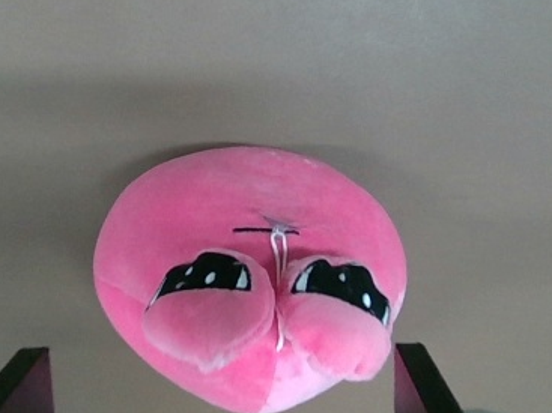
The depth of the toy near (250, 268) is 26.2 cm.
To line the gripper up with the toy near (250, 268), it needs to move 0.6 cm right.
